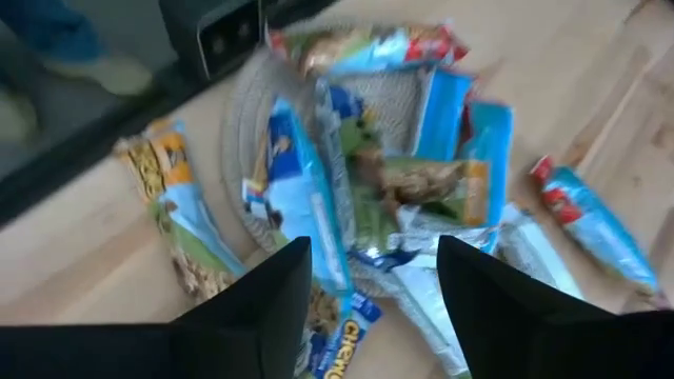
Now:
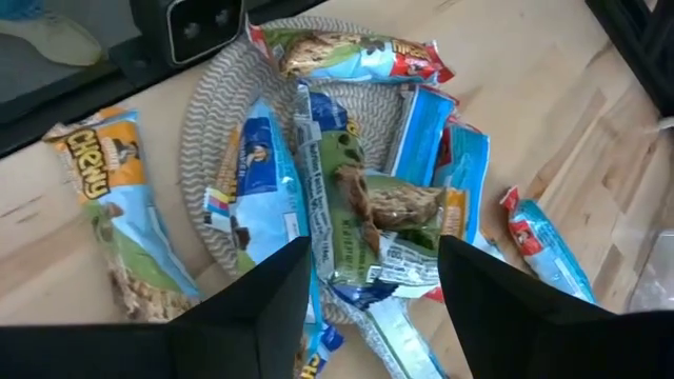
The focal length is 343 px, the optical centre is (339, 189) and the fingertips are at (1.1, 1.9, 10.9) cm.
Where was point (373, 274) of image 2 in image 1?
[395, 241]
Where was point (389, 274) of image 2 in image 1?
[413, 244]
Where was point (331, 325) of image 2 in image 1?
[367, 299]
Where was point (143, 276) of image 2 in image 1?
[198, 259]
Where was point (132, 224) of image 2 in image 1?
[185, 216]
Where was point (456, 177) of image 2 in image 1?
[479, 150]
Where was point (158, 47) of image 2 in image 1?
[192, 65]
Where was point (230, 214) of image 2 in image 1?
[264, 200]
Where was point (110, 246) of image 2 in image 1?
[170, 236]
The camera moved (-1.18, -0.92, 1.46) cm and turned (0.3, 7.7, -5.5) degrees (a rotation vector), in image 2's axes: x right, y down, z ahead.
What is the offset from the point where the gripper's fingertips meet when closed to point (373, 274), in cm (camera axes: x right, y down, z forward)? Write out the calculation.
Match in image 1: (395, 241)
Lens distortion: small
Without the rotation = (395, 241) rotated by (-0.3, -7.7, 5.5) degrees = (343, 245)
Disparity in x = 343 - 373 = -30 px
Pixels from centre = 343 - 339 = 4 px
Depth = (focal length * move right - pixels from centre * move ahead) / disparity = (343 * (-1.18) - 4 * 1.46) / (-30) = (-404.74 - 5.84) / (-30) = -410.58 / (-30) = 13.7 cm
Right of the camera = (x - centre x) * depth / focal length = (373 - 339) * 13.7 / 343 = 1.4 cm
Down from the camera = (y - centre y) * depth / focal length = (274 - 189) * 13.7 / 343 = 3.4 cm
From the fingertips = (right, down, depth) - fingertips = (1.4, 3.4, 13.7) - (1.1, 1.9, 10.9) = (0.3, 1.5, 2.8) cm
If I closed now, would that point be between the fingertips? no
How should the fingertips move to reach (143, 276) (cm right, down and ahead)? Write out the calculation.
Match in image 1: (198, 259)
Lens distortion: small
Without the rotation = (198, 259) rotated by (-0.3, -7.7, 5.5) degrees = (134, 249)
Disparity in y = 249 - 276 = -27 px
Pixels from centre = 249 - 189 = 60 px
Depth = (focal length * move down - pixels from centre * move ahead) / disparity = (343 * (-0.92) - 60 * 1.46) / (-27) = (-315.56 - 87.6) / (-27) = -403.16 / (-27) = 14.9 cm
Right of the camera = (x - centre x) * depth / focal length = (143 - 339) * 14.9 / 343 = -8.5 cm
Down from the camera = (y - centre y) * depth / focal length = (276 - 189) * 14.9 / 343 = 3.8 cm
From the fingertips = (right, down, depth) - fingertips = (-8.5, 3.8, 14.9) - (1.1, 1.9, 10.9) = (-9.6, 1.9, 4.0) cm
If I closed now, would that point be between the fingertips? no
